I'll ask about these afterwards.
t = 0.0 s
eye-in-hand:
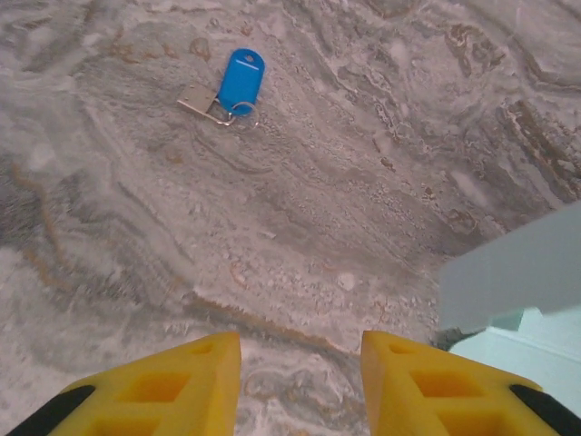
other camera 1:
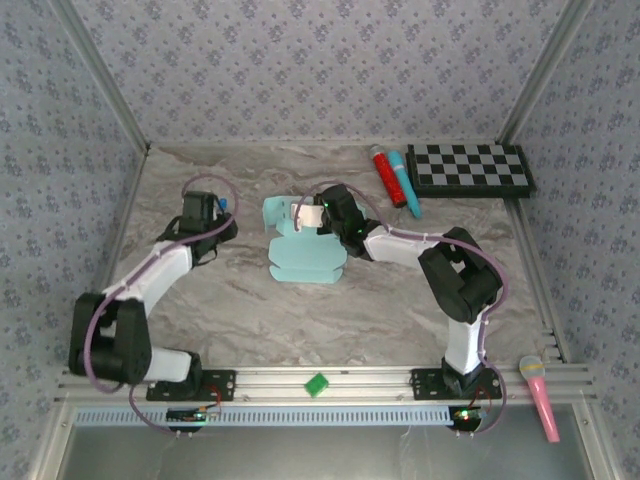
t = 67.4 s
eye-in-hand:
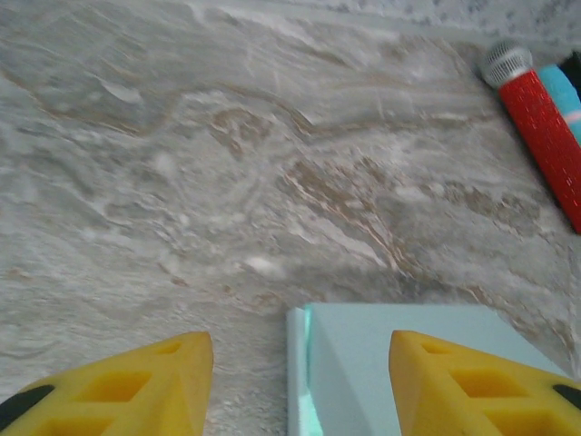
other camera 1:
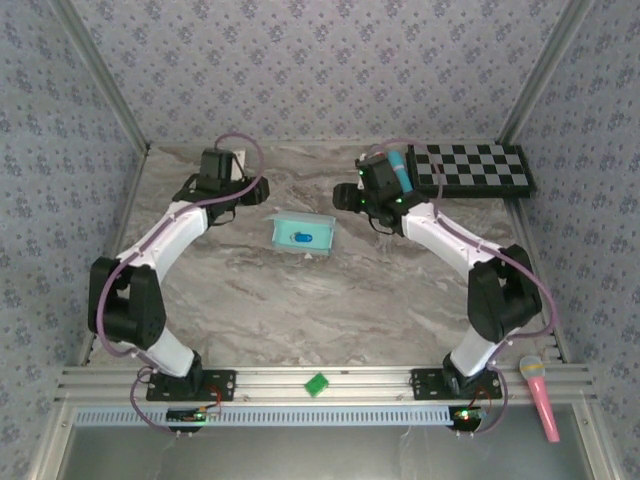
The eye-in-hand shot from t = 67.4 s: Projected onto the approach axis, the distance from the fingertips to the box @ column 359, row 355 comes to 7.3 cm.
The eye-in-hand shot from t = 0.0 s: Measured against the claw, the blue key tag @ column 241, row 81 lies left.
